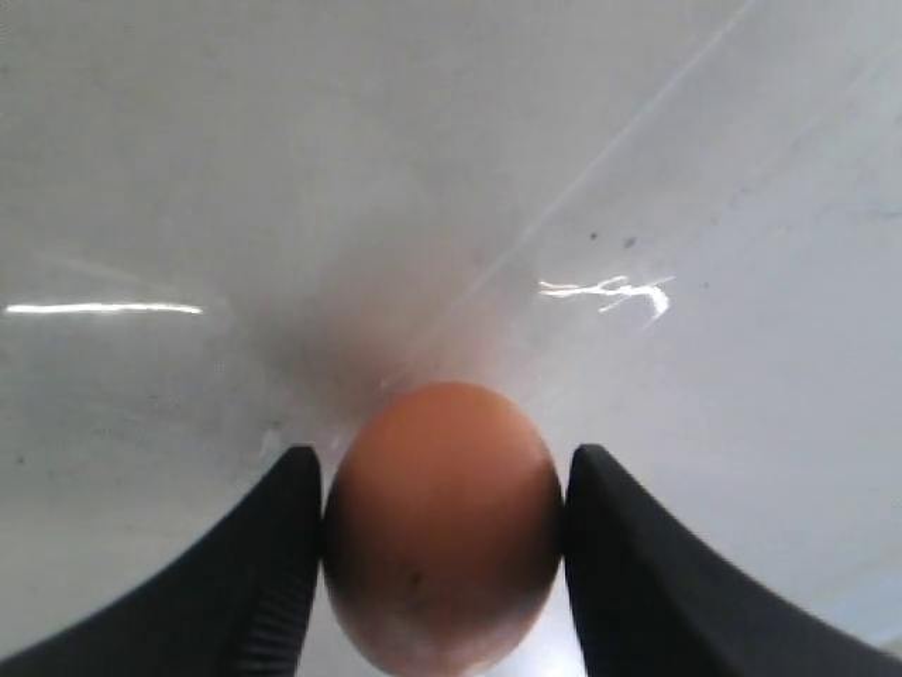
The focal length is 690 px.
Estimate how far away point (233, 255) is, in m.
0.100
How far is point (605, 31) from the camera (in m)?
0.087
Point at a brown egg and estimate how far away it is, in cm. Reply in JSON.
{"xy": [443, 511], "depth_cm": 10.2}
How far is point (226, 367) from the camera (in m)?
0.116
